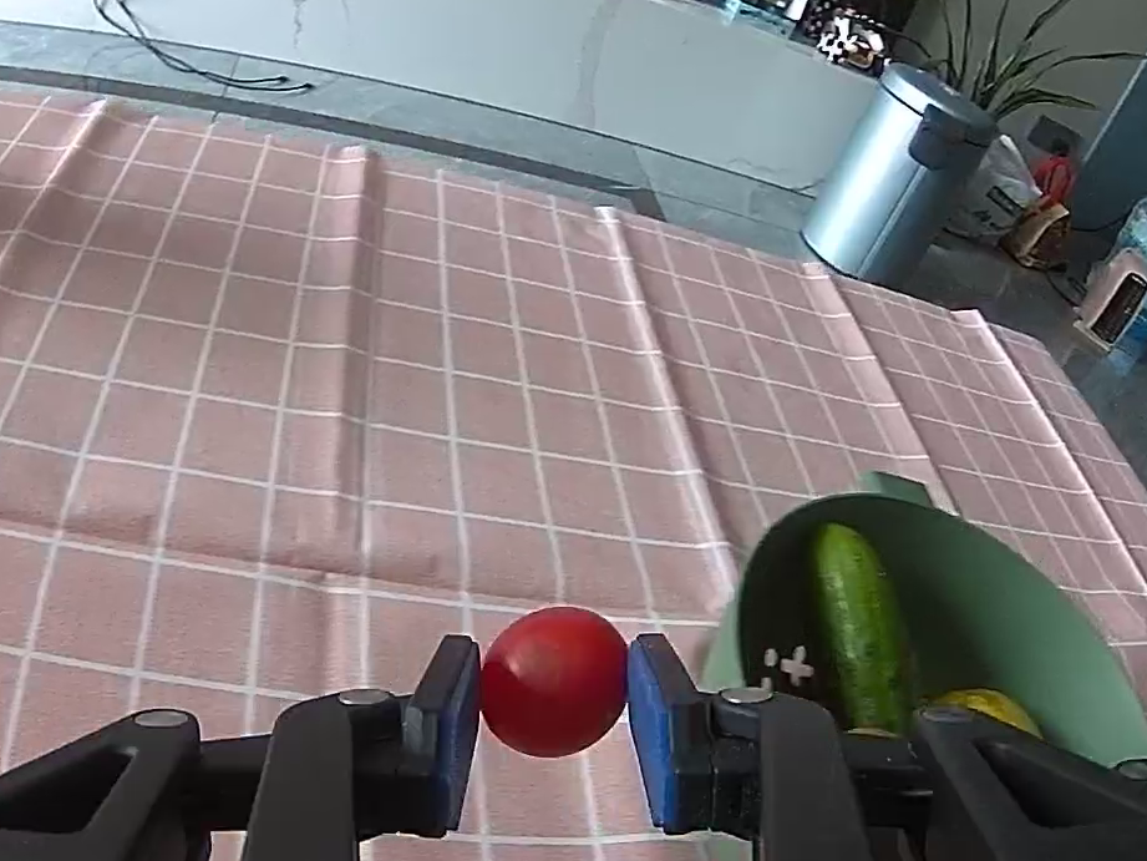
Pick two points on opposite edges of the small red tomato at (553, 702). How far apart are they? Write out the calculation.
True size ≈ 2.6 cm
Edge pixels: (553, 606), (553, 758)
Apparent size = 758 - 606 = 152 px
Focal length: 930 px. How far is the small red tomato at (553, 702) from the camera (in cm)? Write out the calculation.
Distance from the camera = focal length · true size / apparent size = 930 · 2.6 / 152 = 15.9 cm
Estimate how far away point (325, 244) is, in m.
0.478
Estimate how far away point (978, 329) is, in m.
0.711
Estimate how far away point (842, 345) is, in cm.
59.8
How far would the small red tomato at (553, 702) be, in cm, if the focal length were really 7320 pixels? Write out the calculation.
Distance from the camera = focal length · true size / apparent size = 7320 · 2.6 / 152 = 125.2 cm
